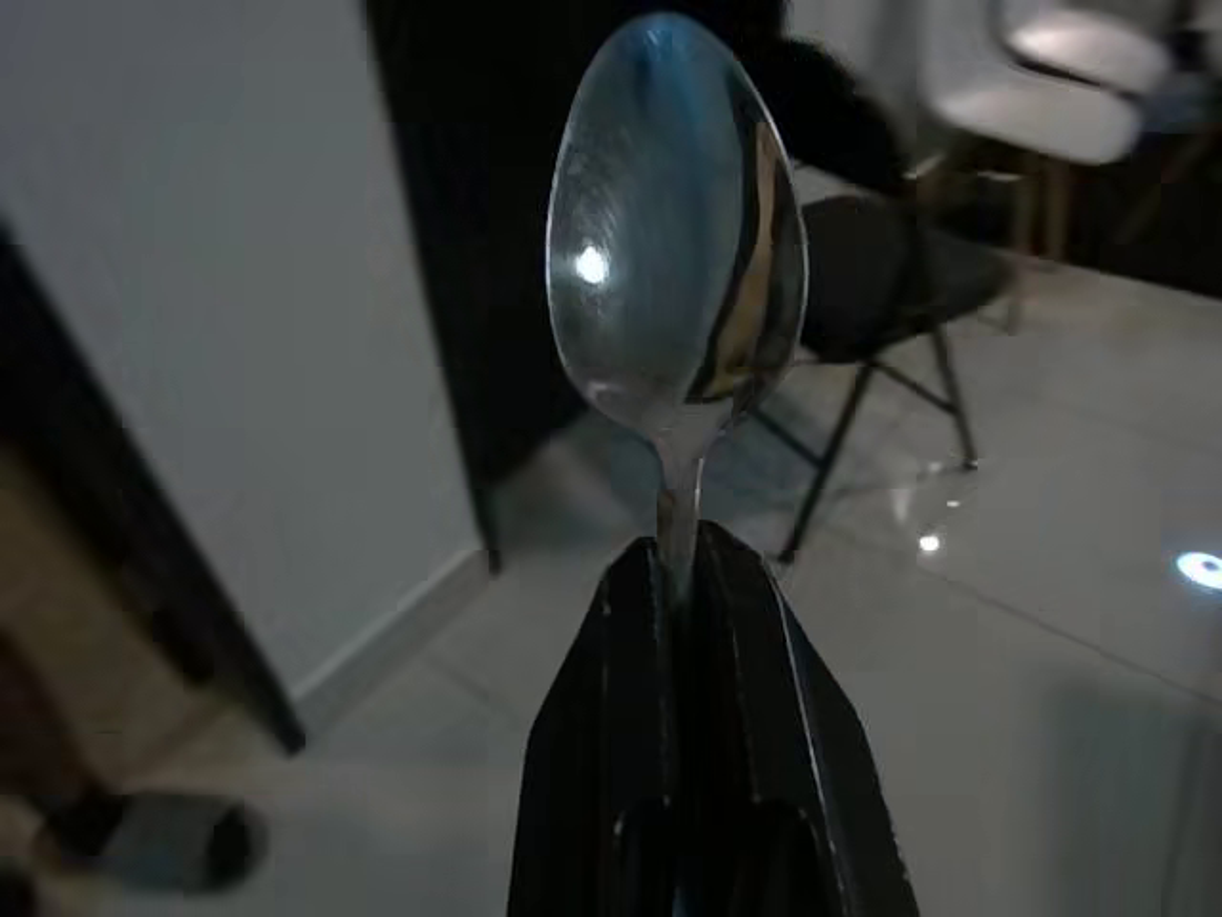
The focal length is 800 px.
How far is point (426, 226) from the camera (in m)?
0.84
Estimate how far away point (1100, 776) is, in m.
0.90
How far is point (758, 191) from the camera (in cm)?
11.0
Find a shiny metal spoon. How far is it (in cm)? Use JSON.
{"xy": [676, 239], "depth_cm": 11.4}
